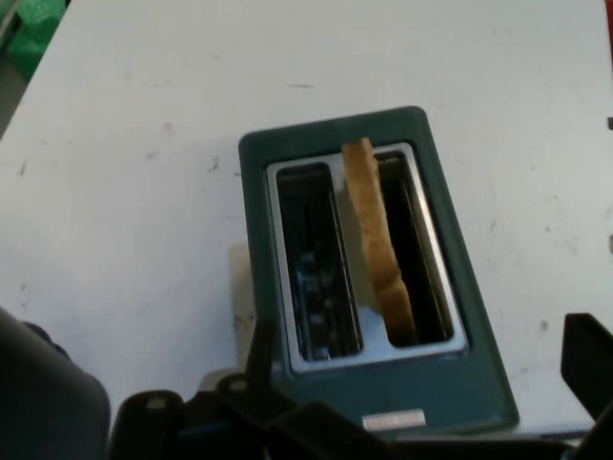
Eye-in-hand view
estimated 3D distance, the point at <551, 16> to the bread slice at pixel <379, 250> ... 19.2 inches.
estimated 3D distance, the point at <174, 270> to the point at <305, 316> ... 6.8 inches.
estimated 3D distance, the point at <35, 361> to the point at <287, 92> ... 15.0 inches.
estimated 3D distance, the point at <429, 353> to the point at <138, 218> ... 13.7 inches.
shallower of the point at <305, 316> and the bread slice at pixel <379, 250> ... The bread slice at pixel <379, 250>.
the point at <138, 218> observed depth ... 23.4 inches.
